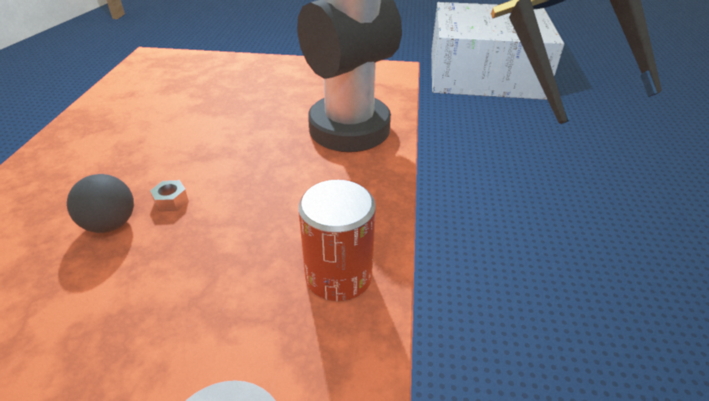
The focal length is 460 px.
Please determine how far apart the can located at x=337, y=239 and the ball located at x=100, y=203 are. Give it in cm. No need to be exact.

29 cm

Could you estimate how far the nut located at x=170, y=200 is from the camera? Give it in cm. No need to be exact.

58 cm

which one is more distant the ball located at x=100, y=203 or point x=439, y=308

point x=439, y=308

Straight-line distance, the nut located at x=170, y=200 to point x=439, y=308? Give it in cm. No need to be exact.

101 cm

